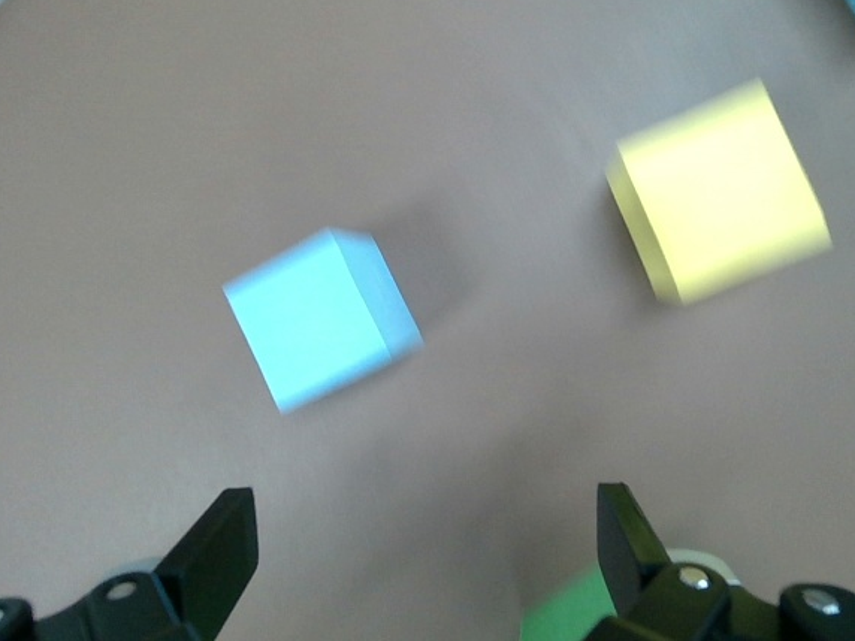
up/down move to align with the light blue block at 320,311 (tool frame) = Up: 1.4 in.
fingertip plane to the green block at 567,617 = 4.5 in.
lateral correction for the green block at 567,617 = Right.
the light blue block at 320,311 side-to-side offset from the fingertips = Left: 2.1 in.
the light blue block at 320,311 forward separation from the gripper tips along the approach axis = 3.9 in.
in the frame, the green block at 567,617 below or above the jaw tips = Below.
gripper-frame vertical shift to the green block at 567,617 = Down: 4.9 in.
